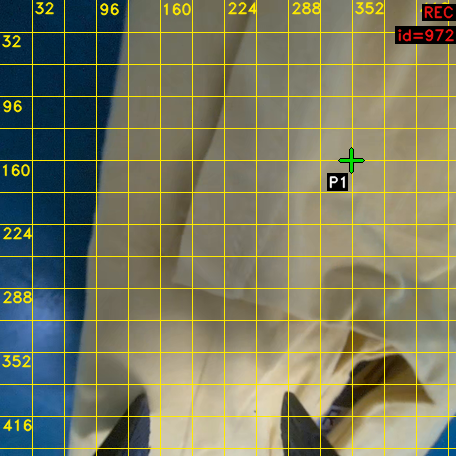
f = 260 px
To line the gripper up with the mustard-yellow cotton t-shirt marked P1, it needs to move 4.6cm to the right.
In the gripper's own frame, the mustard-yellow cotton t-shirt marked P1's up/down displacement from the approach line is 7.1cm up.
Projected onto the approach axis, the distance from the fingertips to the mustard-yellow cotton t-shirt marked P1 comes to 2.6cm.
